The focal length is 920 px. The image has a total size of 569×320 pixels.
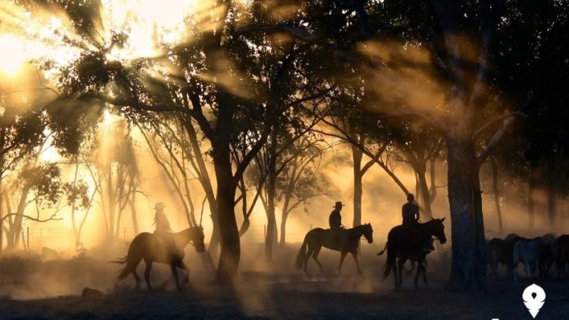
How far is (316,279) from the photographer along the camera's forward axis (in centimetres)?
3420

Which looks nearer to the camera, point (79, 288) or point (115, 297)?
point (115, 297)

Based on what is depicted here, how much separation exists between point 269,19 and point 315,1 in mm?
1589

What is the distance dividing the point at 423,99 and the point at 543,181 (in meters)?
42.2

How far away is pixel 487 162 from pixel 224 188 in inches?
1900

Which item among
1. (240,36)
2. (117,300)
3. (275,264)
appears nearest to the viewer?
(117,300)

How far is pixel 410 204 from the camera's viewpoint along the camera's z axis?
97.2 feet

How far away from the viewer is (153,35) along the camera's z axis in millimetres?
29776

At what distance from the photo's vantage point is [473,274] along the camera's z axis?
2579 cm

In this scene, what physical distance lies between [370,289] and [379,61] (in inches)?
277

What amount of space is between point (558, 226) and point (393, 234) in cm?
4236

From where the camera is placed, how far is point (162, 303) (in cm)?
2345

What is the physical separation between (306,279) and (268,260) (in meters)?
11.3

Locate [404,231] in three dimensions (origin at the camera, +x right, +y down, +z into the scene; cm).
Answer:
(363, 215, 2811)

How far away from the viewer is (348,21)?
2896cm

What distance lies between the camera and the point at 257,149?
29741 mm

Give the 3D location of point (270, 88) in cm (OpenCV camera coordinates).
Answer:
(-46, -229, 2928)

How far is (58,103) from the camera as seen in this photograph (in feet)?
96.3

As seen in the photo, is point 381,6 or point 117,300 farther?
point 381,6

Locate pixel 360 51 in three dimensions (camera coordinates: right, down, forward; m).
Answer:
(2.24, -3.24, 27.37)

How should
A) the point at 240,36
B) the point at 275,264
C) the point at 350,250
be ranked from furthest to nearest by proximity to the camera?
the point at 275,264 > the point at 350,250 > the point at 240,36

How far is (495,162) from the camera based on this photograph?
61.2 metres
